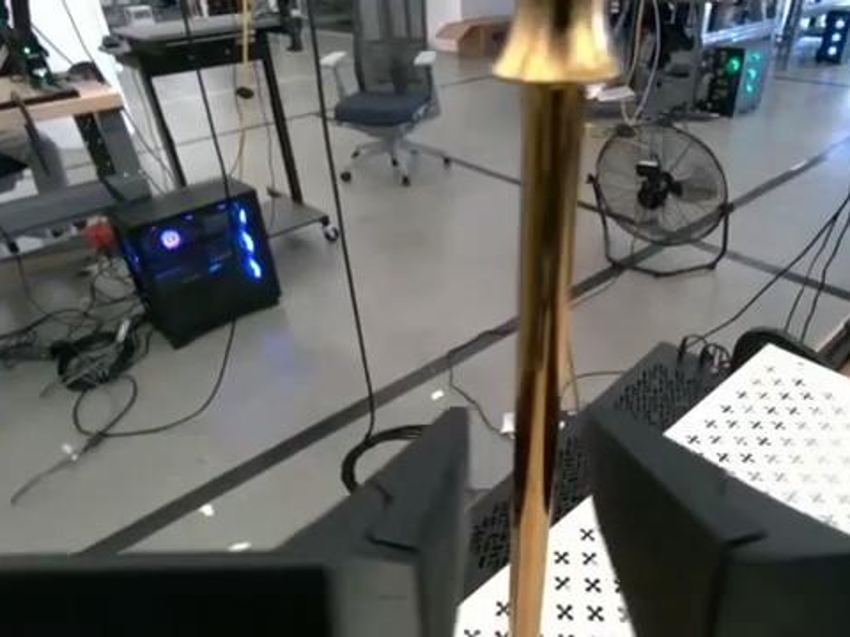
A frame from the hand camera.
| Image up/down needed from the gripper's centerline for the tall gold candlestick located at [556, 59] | up |
